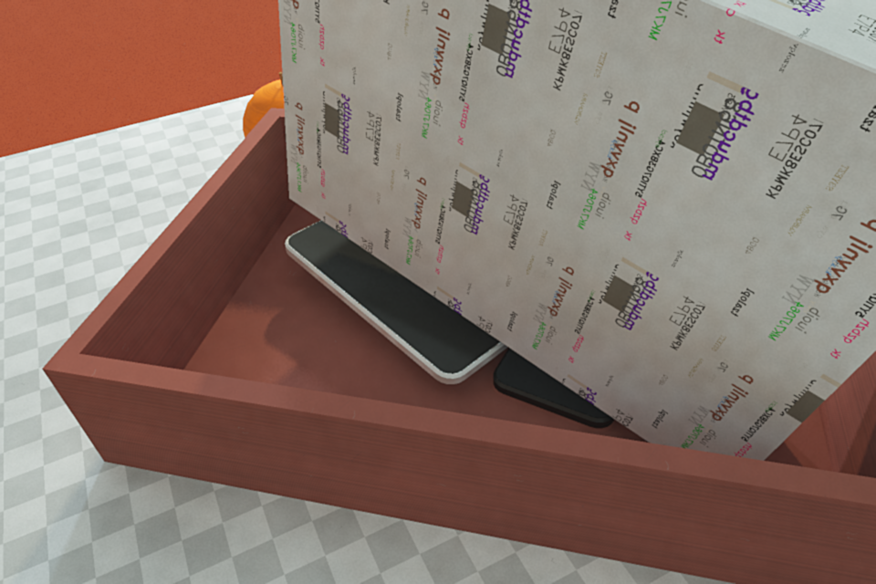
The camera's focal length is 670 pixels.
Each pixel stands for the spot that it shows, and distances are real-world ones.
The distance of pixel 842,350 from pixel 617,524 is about 4.4 inches.
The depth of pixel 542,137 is 10.8 inches.
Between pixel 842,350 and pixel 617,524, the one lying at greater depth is pixel 617,524.
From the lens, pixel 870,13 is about 8.5 inches away.
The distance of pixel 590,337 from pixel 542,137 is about 4.0 inches.
